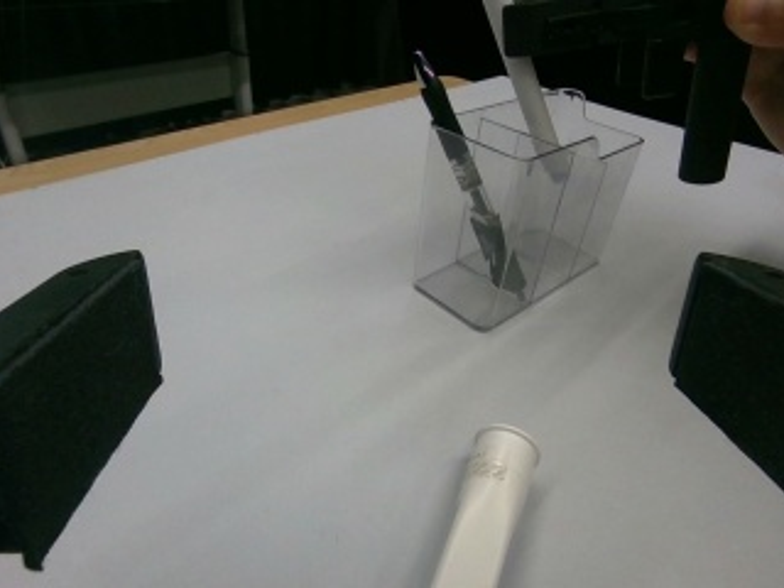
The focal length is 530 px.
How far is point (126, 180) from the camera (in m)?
0.427
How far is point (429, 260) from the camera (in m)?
0.306
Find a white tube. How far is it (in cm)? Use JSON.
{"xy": [505, 454], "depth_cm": 20.3}
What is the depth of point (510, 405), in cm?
25.6
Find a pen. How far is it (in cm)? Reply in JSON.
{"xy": [508, 278], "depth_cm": 28.1}
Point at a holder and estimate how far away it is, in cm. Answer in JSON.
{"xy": [523, 199], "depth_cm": 25.2}
